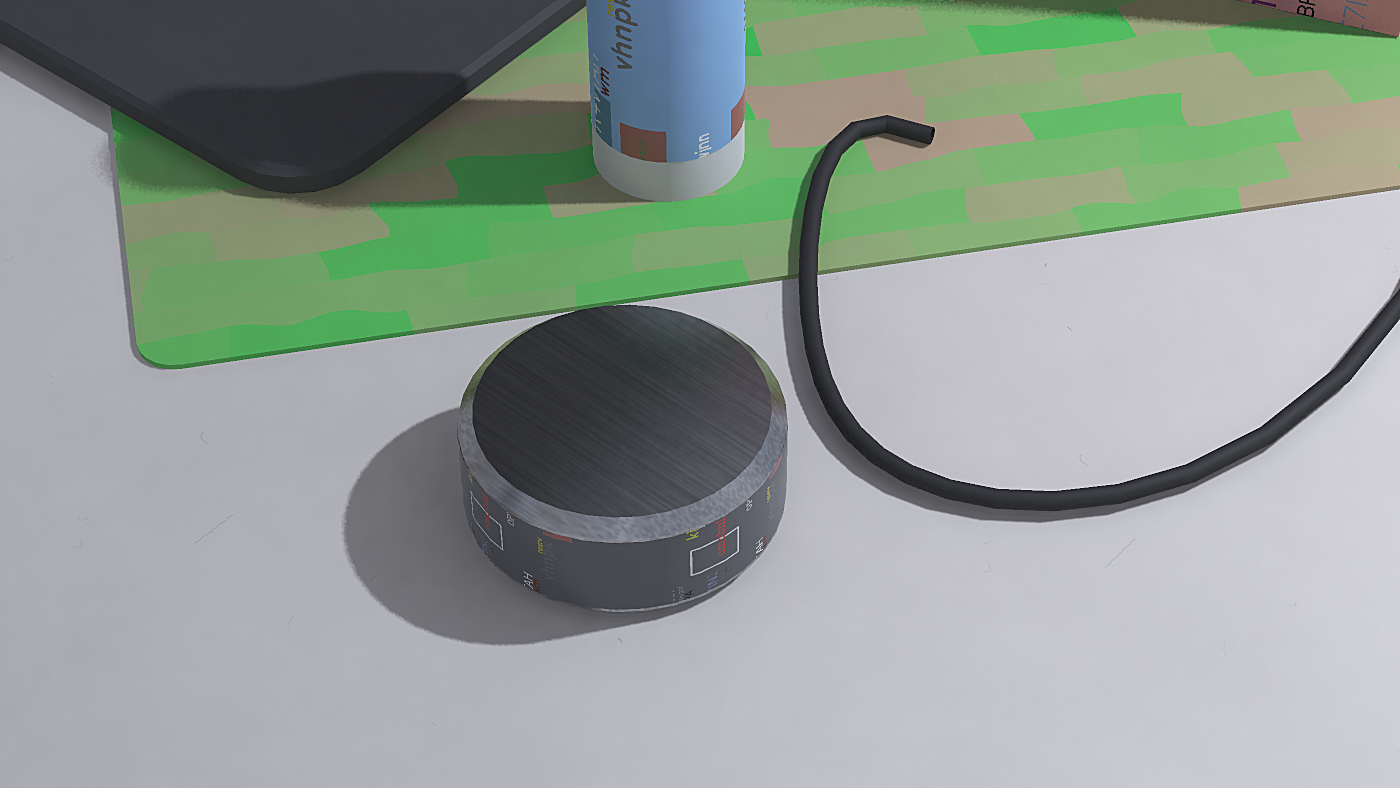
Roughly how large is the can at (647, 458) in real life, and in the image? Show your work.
Real span ≈ 8.3 cm
Edge pixels: (460, 458), (786, 458)
Span in pixels = 786 - 460 = 326 px
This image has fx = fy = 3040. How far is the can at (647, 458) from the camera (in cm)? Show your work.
Depth = focal length * real span / span in pixels = 3040 * 8.3 / 326 = 77.4 cm
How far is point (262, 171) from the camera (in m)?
0.884
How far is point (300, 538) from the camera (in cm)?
79.6
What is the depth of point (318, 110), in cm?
90.2
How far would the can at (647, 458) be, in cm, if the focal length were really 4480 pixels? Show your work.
Depth = focal length * real span / span in pixels = 4480 * 8.3 / 326 = 114.1 cm
